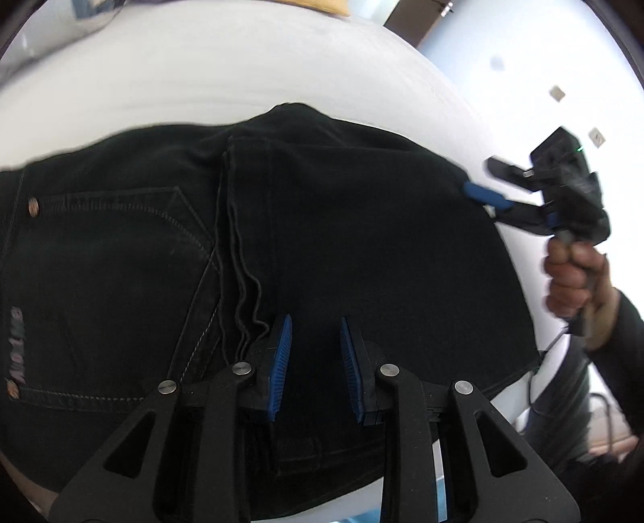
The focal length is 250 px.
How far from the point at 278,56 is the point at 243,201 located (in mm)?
336

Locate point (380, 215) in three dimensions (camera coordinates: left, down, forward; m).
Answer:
(-0.048, -0.034, 0.179)

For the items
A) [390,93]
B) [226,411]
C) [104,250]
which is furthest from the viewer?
[390,93]

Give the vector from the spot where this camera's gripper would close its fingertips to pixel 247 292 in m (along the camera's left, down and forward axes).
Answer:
(0.037, -0.018, 0.004)

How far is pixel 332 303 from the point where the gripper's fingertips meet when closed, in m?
0.022

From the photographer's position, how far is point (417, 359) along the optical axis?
14.8 cm

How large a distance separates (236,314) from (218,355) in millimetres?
25

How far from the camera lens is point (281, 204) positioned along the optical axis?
16.1cm

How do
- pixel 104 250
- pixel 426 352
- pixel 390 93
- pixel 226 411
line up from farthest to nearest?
1. pixel 390 93
2. pixel 426 352
3. pixel 104 250
4. pixel 226 411

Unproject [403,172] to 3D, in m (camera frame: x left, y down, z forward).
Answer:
(-0.077, -0.078, 0.200)

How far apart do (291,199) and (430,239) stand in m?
0.115

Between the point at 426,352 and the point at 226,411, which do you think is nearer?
the point at 226,411

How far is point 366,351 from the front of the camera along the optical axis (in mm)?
100

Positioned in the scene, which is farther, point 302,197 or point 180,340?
point 302,197

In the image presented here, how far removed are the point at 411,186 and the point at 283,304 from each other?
0.146m

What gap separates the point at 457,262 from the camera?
0.625 feet

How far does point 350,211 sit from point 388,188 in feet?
0.145

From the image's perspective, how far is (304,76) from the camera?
0.296 metres

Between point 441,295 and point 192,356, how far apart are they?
6.84 inches

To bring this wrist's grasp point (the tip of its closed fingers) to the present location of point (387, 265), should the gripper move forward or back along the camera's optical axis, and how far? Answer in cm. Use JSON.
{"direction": "forward", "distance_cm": 3.8}

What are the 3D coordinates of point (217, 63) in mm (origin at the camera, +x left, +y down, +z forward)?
(138, -280, 249)

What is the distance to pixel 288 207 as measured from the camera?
162 mm

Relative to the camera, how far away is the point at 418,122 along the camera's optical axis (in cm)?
36.0

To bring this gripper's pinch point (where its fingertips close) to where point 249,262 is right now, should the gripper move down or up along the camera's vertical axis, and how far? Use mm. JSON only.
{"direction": "up", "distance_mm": 34}

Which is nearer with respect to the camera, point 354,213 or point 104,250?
point 104,250

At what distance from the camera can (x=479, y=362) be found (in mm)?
161

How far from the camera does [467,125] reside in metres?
0.499
